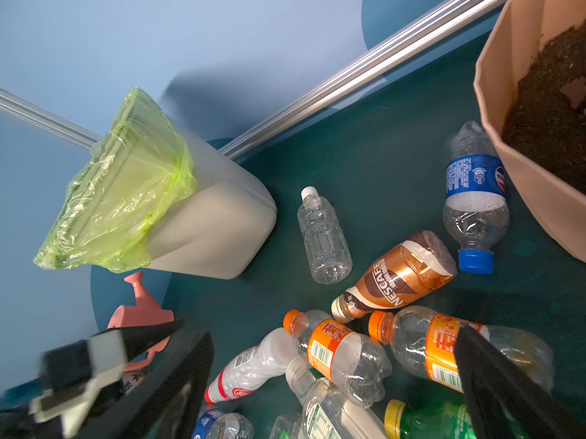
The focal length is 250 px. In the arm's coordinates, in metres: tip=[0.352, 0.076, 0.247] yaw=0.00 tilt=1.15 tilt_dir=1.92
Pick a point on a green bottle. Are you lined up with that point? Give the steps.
Green bottle: pixel (444, 421)
Spot straight below the gripper: (445, 355)
Error right in the picture ~ -0.014 m
Error up in the picture ~ -0.044 m
Picture right, in the arm's axes = (cos(yaw), sin(yaw)) = (cos(0.00), sin(0.00)) = (1.000, 0.000)
Picture up, in the arm's axes = (-sin(yaw), cos(yaw)) = (0.000, 1.000)
Move = error right * picture right + error up * picture up = -0.014 * (1.000, 0.000) + (-0.044) * (0.000, 1.000) = (-0.014, -0.044) m
Target = tip + move = (0.352, 0.076) + (-0.014, -0.044) = (0.338, 0.032) m
Distance to move = sqrt((-0.014)**2 + (-0.044)**2) = 0.046 m
Lined up (within 0.02 m)? 0.046 >= 0.02, so no
